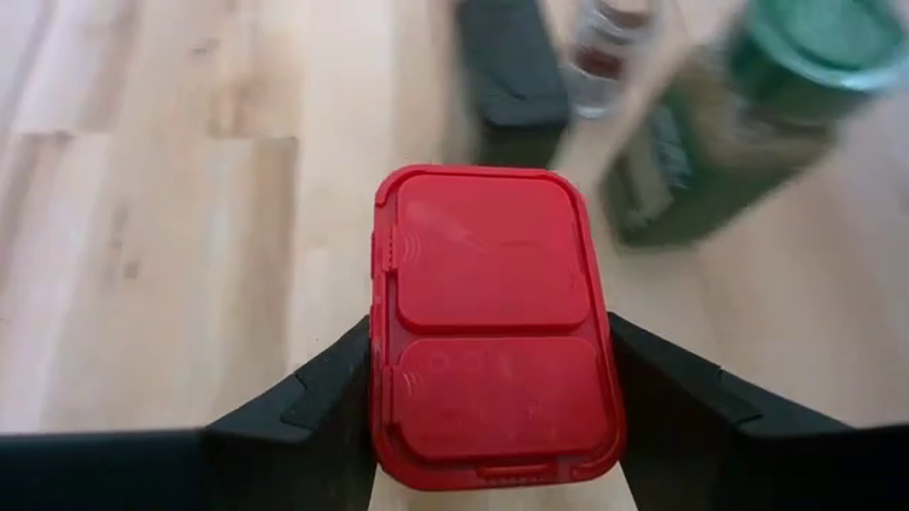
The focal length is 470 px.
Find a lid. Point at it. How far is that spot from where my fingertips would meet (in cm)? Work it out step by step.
Where the fingertips would meet: at (497, 336), depth ≈ 10.9 cm
Lid: at (497, 402), depth ≈ 8.2 cm
Forward = object depth − fingertip depth = 8.2 − 10.9 = -2.7 cm
Right of the fingertips ≈ -0.2 cm
Down from the fingertips ≈ 0.7 cm
Distance = √(forward² + right² + down²) = √((-2.7)² + (-0.2)² + 0.7²) = 2.8 cm
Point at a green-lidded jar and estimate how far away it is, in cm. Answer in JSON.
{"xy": [764, 90], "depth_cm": 12.0}
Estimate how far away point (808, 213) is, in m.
0.229
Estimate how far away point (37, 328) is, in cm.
18.5
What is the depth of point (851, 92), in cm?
11.4
